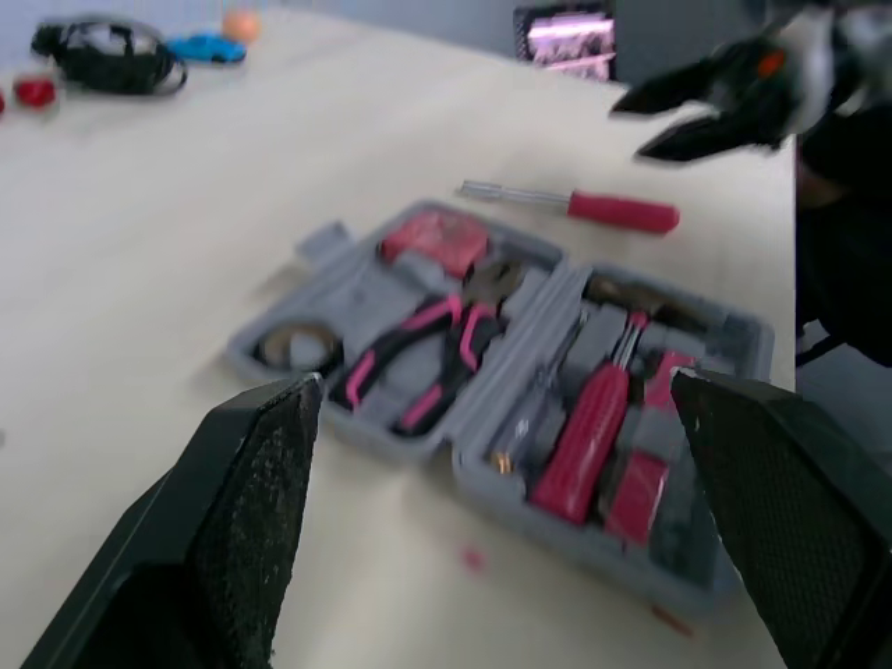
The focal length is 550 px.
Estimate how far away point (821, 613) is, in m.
0.064
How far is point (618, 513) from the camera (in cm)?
22.2
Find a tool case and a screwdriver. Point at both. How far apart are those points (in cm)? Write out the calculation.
Tool case: at (360, 293), depth ≈ 32.5 cm
Screwdriver: at (636, 215), depth ≈ 42.5 cm
Offset across the image ≈ 20.9 cm
Depth offset = 42.5 − 32.5 = 10.0 cm
Straight-line distance = √(offset across the image² + depth offset²) = √(20.9² + 10.0²) = 23.2 cm
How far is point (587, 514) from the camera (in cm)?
22.6
